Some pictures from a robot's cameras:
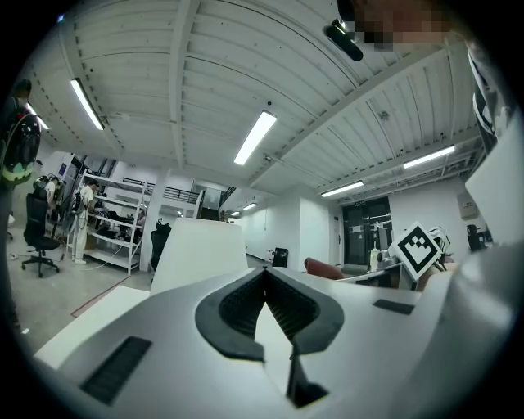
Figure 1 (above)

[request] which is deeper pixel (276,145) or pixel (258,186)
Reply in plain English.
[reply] The more distant is pixel (258,186).
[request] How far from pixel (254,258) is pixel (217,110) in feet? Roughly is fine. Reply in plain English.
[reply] ~16 feet
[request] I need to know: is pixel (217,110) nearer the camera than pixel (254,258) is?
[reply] yes
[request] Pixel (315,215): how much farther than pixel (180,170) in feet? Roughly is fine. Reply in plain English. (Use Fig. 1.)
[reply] By about 2 feet.
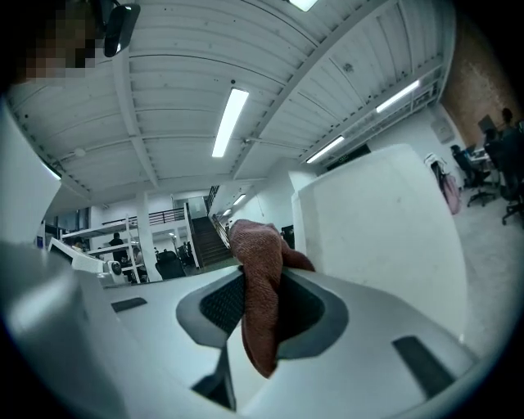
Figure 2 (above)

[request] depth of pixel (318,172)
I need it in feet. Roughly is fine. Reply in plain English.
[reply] Pixel (318,172) sits about 13 feet away.
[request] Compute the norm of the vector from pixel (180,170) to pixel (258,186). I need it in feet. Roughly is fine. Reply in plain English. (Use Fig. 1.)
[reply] ~8 feet
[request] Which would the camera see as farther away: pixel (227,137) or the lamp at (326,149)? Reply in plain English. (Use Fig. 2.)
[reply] That's the lamp at (326,149).
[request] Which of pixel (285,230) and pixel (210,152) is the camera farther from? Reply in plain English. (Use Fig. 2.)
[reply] I think pixel (285,230).
